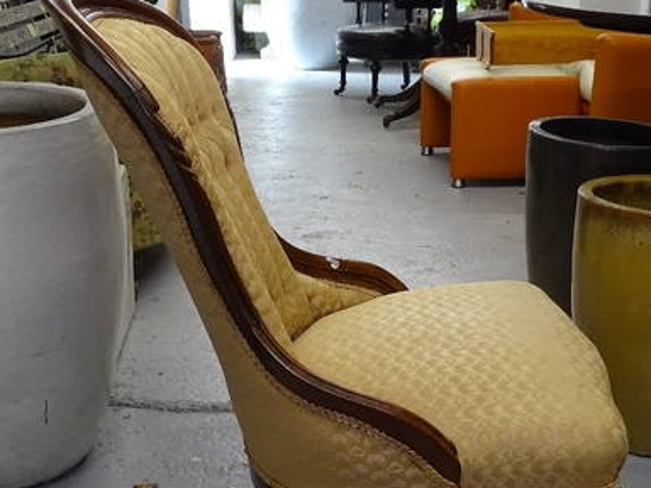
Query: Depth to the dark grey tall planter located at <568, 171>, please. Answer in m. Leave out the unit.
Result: 4.52
